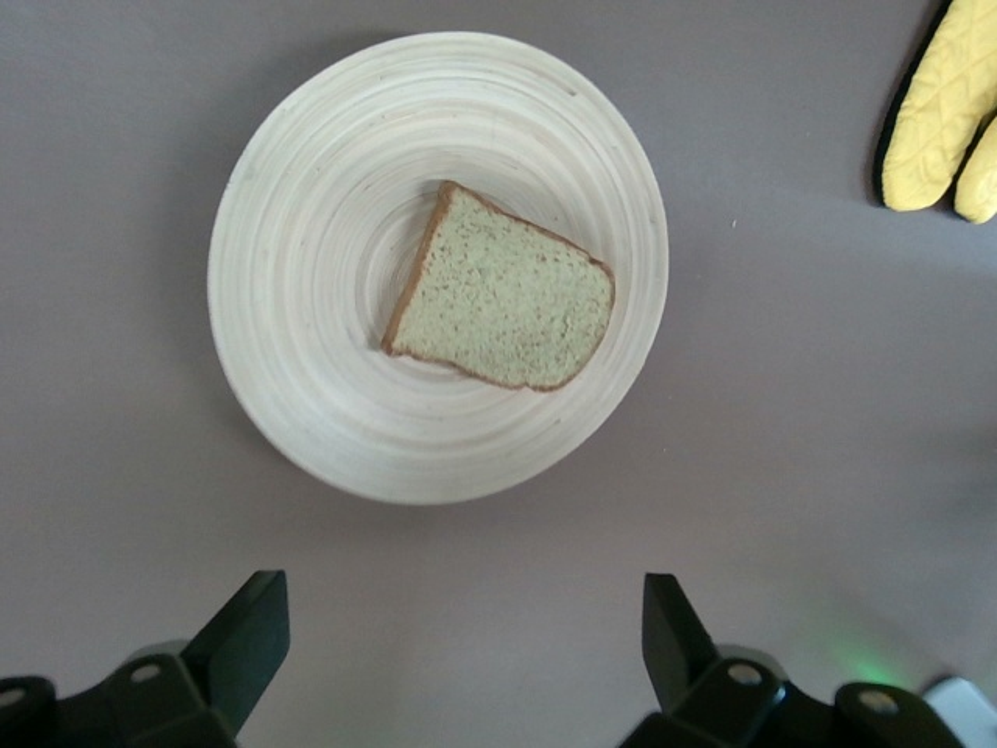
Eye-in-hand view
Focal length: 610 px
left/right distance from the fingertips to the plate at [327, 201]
left by 9.3 centimetres

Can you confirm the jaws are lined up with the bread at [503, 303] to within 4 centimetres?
no

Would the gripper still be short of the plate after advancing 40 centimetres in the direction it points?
no

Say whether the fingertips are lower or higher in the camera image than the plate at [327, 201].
lower

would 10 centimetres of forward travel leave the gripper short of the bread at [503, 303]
yes

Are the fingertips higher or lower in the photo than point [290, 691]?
higher

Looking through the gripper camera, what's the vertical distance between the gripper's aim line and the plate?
up by 15.0 centimetres

